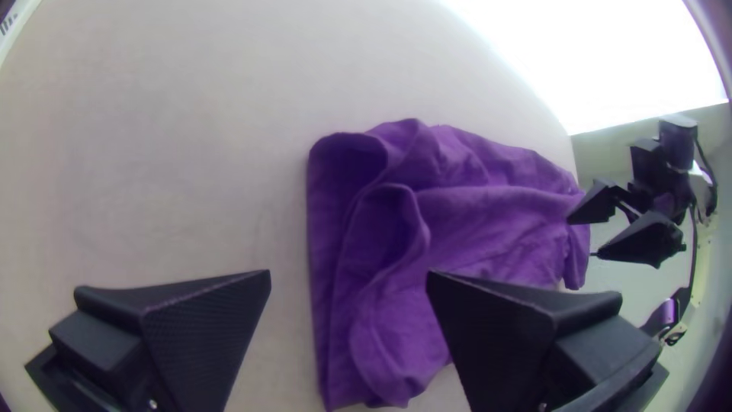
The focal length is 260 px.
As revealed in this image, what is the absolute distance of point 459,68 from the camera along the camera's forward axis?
0.888 ft

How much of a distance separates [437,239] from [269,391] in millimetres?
150

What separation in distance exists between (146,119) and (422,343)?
21.8 centimetres

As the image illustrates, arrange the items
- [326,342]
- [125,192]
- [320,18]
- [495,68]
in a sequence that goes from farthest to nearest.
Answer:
[495,68] → [320,18] → [326,342] → [125,192]

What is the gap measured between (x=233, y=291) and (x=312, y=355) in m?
0.100

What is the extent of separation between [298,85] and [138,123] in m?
0.107

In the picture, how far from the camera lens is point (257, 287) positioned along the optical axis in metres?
0.092

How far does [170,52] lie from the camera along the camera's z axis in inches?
4.62

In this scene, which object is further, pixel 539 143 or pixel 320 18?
pixel 539 143

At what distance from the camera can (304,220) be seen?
0.156 meters

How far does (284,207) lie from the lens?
150 millimetres

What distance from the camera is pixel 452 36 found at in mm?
281

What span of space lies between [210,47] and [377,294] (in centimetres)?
19.4

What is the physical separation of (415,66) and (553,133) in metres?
0.526

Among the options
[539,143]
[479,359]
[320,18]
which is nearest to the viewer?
[479,359]

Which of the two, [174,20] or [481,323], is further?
[174,20]

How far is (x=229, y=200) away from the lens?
13.4cm

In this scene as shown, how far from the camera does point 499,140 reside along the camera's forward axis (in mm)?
296

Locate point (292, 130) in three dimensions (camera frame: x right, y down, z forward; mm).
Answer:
(-34, -50, 157)

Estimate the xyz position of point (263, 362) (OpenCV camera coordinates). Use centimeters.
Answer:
(-5.0, 9.0, 13.3)

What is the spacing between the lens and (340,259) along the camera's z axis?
155mm

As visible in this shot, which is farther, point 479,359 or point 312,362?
point 312,362

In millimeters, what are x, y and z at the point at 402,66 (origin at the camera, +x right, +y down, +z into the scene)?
(51, -135, 216)
